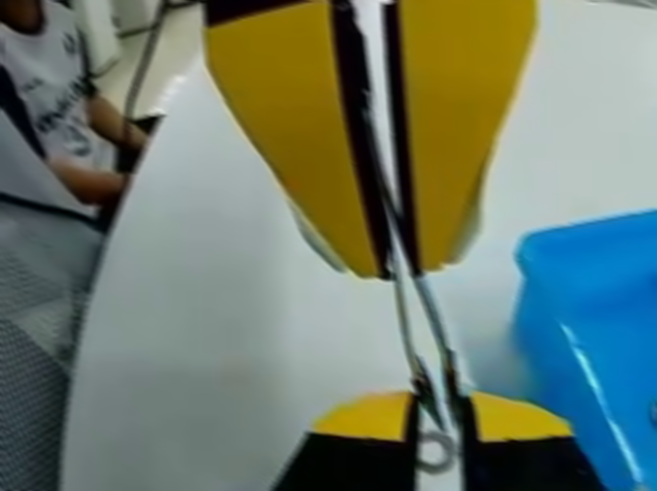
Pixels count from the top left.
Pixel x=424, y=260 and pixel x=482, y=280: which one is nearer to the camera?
Pixel x=424, y=260 sits closer.
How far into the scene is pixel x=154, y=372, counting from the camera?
About 7.9 inches.
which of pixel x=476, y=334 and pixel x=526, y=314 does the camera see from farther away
Pixel x=476, y=334, I'd say.
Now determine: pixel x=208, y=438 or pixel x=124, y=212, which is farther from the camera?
Pixel x=124, y=212 is the farther one.
